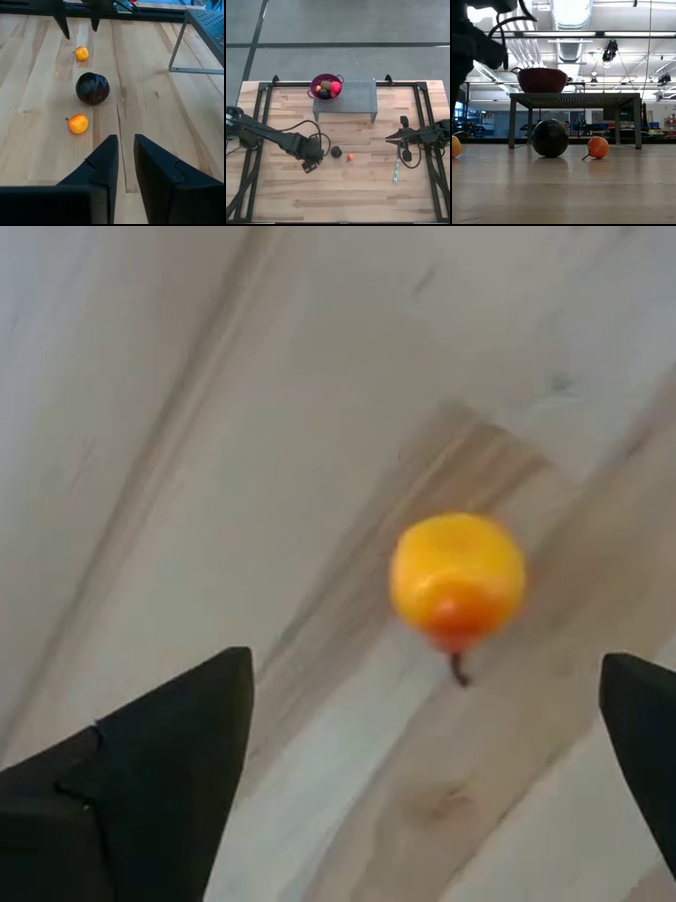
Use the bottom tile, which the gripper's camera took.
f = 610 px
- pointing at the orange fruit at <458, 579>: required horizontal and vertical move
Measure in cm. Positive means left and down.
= (-1, -1)
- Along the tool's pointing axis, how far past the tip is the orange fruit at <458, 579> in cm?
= 2
